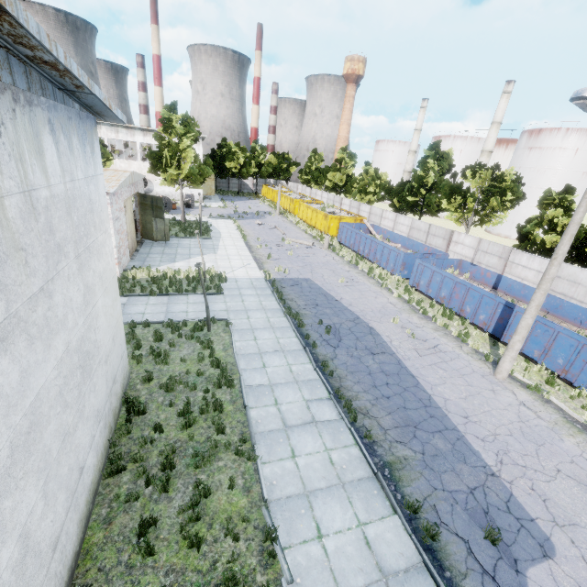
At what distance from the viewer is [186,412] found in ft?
29.7

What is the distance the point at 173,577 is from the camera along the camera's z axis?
5.64 meters

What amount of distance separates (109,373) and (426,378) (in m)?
11.5

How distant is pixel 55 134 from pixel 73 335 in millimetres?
3619

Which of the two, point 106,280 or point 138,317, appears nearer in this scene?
point 106,280

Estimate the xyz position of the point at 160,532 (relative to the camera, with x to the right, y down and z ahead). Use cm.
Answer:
(-285, 511, 627)

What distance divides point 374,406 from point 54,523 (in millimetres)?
8759

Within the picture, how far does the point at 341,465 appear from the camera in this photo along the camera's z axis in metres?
8.19

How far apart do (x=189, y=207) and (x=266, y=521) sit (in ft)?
139

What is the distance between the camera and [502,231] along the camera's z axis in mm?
52438

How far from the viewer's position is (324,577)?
590 cm

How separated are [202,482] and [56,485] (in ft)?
9.73

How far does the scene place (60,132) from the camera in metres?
5.30

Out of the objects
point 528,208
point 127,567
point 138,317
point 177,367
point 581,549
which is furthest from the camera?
point 528,208

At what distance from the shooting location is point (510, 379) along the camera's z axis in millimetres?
12891

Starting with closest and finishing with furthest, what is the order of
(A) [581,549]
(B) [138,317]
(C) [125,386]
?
(A) [581,549] → (C) [125,386] → (B) [138,317]

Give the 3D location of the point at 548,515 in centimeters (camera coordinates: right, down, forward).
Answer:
(660, 572, 758)

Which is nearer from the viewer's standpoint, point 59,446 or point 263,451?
point 59,446

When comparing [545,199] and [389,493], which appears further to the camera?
[545,199]

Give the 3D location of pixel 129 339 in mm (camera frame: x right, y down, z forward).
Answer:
(-6772, 1916, 12141)

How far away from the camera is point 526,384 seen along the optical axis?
498 inches

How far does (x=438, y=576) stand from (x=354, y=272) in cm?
1962

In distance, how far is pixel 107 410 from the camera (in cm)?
772
